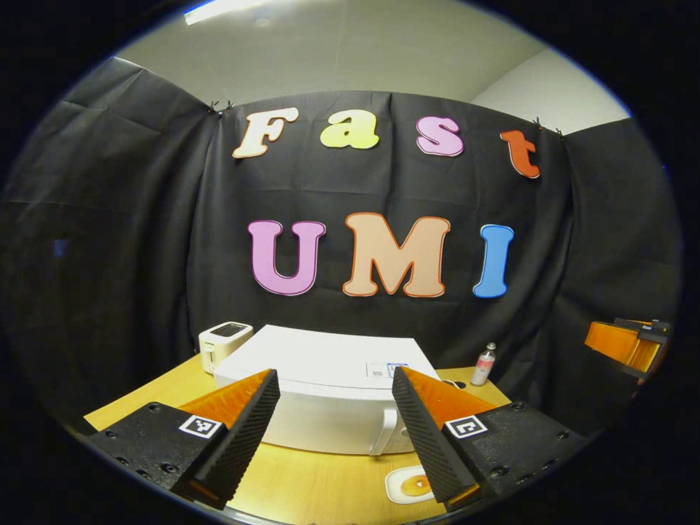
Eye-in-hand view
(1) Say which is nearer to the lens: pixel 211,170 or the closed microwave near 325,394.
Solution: closed microwave near 325,394
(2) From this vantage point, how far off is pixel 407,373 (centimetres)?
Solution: 13.7
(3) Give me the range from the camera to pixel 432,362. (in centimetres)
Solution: 72.2
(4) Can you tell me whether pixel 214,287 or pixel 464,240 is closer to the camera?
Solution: pixel 464,240
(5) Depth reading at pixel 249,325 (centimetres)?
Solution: 80.6
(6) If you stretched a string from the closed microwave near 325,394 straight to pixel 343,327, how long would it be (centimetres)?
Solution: 47.7
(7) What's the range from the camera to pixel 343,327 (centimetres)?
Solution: 76.0
